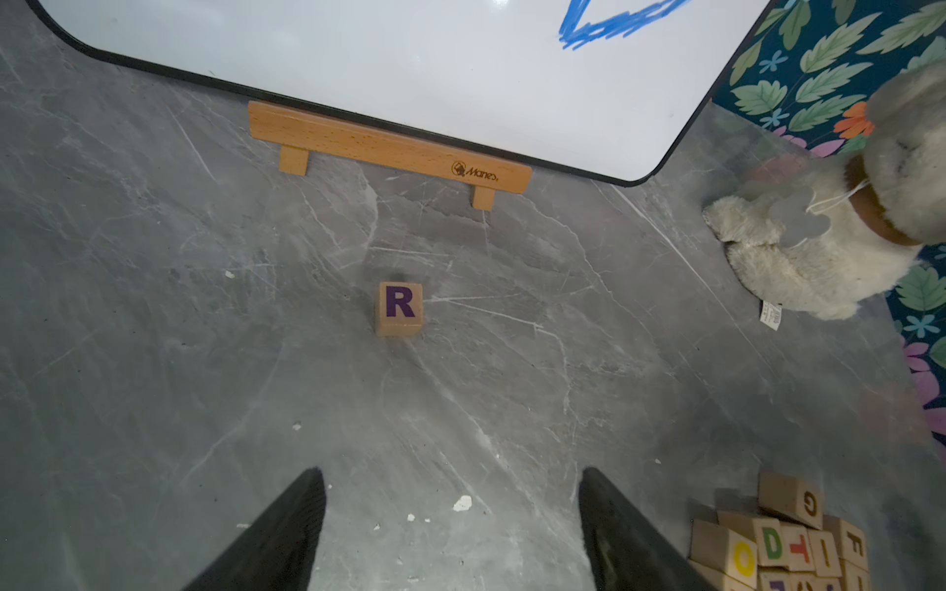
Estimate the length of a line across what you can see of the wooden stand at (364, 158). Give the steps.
Actual span ~ 16.5 cm
Edges: (250, 131), (496, 190)
Apparent span = sqrt((496 - 250)**2 + (190 - 131)**2) = 253 px
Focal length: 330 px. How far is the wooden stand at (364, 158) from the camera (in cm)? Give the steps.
Depth = focal length * actual span / apparent span = 330 * 16.5 / 253 = 21.5 cm
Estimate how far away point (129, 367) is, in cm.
19.0
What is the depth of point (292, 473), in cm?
19.9
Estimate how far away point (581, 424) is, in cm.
26.9
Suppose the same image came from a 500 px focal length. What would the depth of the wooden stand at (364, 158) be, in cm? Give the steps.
Depth = focal length * actual span / apparent span = 500 * 16.5 / 253 = 32.6 cm
